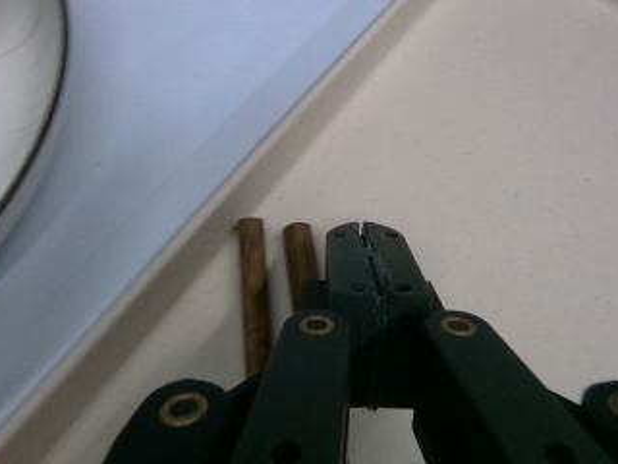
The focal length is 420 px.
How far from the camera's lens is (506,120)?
147 mm

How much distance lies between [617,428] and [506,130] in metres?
0.115

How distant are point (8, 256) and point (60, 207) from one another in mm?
18

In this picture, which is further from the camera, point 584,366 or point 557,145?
point 557,145

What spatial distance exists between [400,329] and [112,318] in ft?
0.228

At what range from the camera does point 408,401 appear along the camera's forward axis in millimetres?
77

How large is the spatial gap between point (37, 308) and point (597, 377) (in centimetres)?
15.4

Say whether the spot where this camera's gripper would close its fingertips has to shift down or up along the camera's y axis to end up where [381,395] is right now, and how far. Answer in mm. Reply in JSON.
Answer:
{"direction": "down", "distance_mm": 23}

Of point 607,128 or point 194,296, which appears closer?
point 194,296

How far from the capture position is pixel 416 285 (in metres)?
0.077

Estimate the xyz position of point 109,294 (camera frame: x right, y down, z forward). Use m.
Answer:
(-0.052, 0.016, 0.112)

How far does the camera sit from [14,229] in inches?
4.68

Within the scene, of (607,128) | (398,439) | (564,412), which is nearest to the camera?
(564,412)

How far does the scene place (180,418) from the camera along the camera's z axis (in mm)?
54

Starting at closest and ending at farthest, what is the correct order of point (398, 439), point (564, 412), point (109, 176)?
point (564, 412) < point (398, 439) < point (109, 176)

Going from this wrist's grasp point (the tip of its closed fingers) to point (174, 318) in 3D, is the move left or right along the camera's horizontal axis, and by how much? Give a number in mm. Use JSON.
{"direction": "left", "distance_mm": 49}

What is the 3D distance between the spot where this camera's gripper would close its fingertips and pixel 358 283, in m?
0.035

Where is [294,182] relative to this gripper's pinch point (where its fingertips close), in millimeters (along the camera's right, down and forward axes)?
(-18, -23, 16)

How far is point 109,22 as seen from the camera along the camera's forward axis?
15.1cm

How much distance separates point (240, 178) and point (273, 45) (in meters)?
0.064

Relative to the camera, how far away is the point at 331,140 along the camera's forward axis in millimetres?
136

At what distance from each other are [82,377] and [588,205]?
157 mm

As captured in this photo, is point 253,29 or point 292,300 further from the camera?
point 253,29

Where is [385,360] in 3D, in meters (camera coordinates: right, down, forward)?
(0.014, 0.024, 0.077)

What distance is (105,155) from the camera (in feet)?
0.428

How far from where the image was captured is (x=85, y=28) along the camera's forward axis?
0.488 feet

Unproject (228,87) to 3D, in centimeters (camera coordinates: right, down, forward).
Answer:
(-2.7, -4.9, 14.5)
